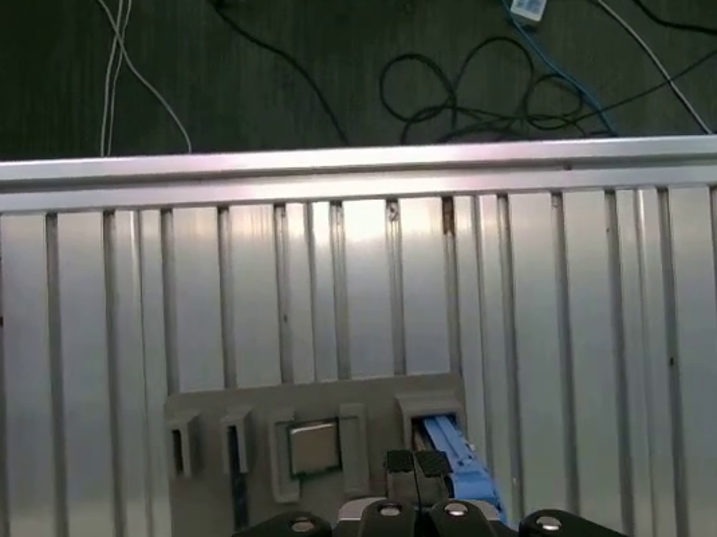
**Which one is closer up, the square chip seen at 312,449 or the floor seen at 489,77?**
The square chip

**Does pixel 682,42 appear closer to the camera than pixel 42,323 in this picture? Write 1 for yes and 0 for no.**
0

**what is distance between pixel 42,323 and the square chip seen at 312,449
(in centimeters) A rough figure will do.**
About 21cm

**Which object lies further away from the lens, pixel 709,7 or pixel 85,505?**
Pixel 709,7

